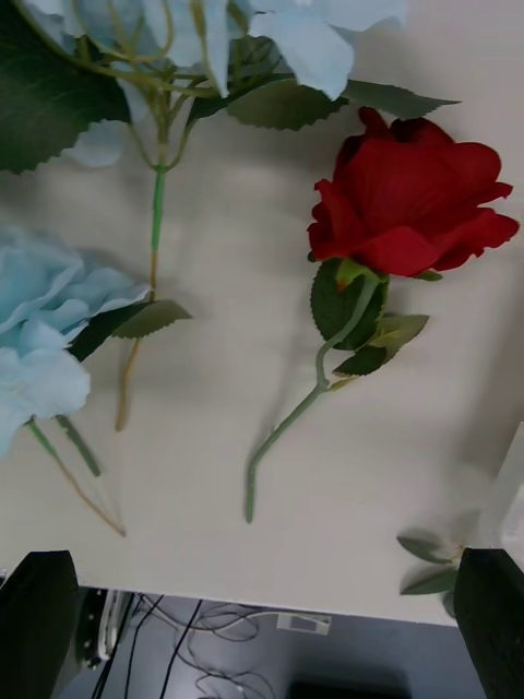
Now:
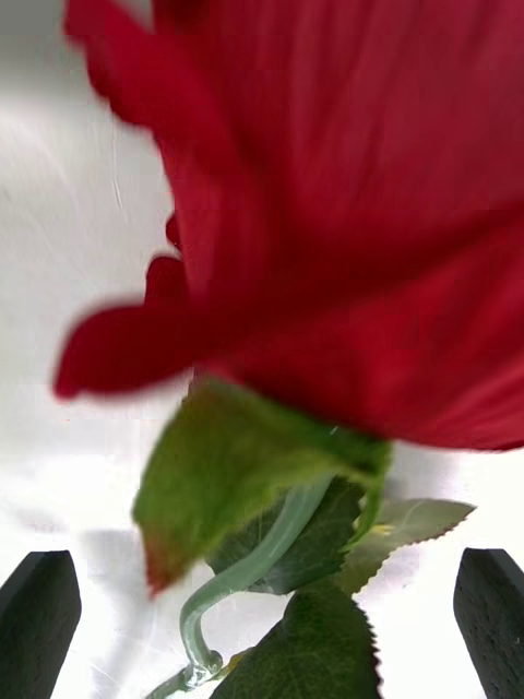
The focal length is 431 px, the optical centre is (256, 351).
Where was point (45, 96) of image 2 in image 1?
[274, 169]
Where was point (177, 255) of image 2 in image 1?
[316, 221]
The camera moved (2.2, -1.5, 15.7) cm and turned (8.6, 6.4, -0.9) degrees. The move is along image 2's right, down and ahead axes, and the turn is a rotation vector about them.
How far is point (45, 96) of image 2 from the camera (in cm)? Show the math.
Same point in image 1: (274, 169)
Lens distortion: small
With the camera's turn undone = (274, 169) rotated by (-8.6, -6.4, 0.9) degrees = (228, 241)
Parallax in x = 228 - 45 = 183 px
Pixels from centre = 228 - 256 = -28 px
Depth = (focal length * move right - pixels from centre * move ahead) / parallax = (431 * 2.2 - (-28) * 15.7) / 183 = (948.2 - (-439.6)) / 183 = 1387.8 / 183 = 7.6 cm
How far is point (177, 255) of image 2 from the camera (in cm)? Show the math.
Same point in image 1: (316, 221)
Lens distortion: small
With the camera's turn undone = (316, 221) rotated by (-8.6, -6.4, 0.9) degrees = (268, 290)
Parallax in x = 268 - 177 = 91 px
Pixels from centre = 268 - 256 = 12 px
Depth = (focal length * move right - pixels from centre * move ahead) / parallax = (431 * 2.2 - 12 * 15.7) / 91 = (948.2 - 188.4) / 91 = 759.8 / 91 = 8.3 cm
